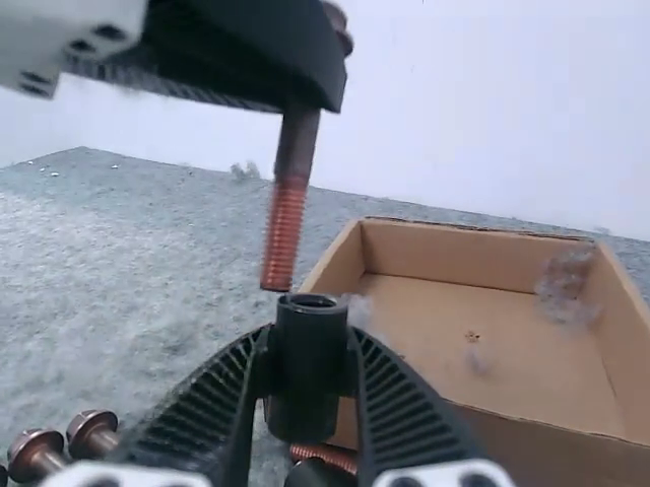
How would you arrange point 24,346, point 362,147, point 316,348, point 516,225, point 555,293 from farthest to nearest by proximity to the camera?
point 362,147
point 516,225
point 555,293
point 24,346
point 316,348

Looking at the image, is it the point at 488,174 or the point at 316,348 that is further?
the point at 488,174

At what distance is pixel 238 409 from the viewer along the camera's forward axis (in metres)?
0.091

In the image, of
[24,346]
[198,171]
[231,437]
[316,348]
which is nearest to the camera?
[231,437]

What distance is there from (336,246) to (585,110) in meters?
0.250

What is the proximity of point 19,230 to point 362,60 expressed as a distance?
348 millimetres

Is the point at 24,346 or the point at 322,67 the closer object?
the point at 322,67

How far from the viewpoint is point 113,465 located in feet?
0.235

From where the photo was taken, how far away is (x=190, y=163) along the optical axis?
0.599 m

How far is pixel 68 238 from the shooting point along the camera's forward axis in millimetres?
390

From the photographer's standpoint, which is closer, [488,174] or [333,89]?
[333,89]

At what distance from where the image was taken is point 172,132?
593mm

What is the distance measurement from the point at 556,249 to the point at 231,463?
0.844 feet

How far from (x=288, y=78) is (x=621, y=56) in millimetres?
357

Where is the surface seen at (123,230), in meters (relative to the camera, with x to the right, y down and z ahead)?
(-0.188, -0.012, 0.406)

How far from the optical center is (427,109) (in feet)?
1.411

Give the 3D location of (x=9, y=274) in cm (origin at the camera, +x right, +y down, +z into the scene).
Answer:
(-23.4, 2.2, 32.8)

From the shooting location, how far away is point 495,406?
215mm

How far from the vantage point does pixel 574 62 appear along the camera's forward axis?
36.2 centimetres

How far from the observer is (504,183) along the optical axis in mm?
423

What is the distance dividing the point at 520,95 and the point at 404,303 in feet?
0.727

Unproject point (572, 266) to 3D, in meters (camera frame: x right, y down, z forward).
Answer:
(0.144, 0.014, 0.281)

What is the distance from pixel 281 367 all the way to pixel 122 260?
0.279 meters
